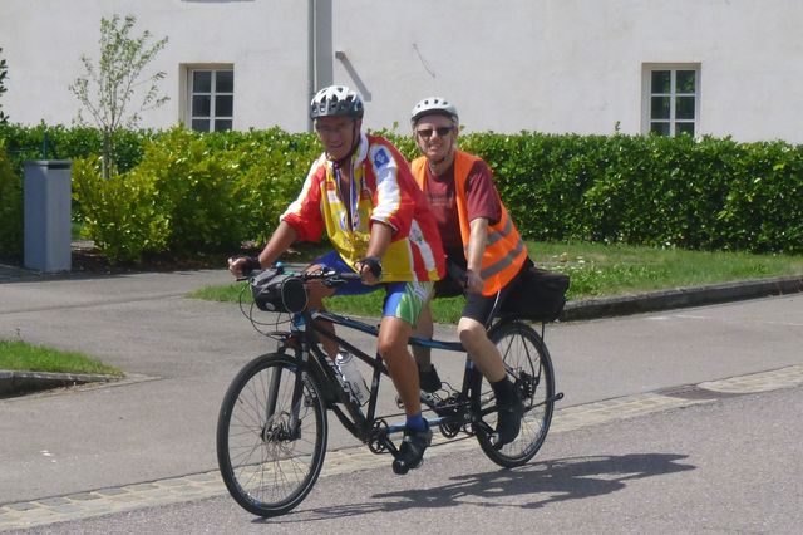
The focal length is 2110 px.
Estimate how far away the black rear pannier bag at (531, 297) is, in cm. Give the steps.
Edges: (506, 294), (563, 310)
Actual size ≈ 28.1 cm
Size in the image = √((563 - 506)² + (310 - 294)²) = 59 px
Distance = focal length × actual size / size in the image = 2110 × 28.1 / 59 = 1004.9 cm
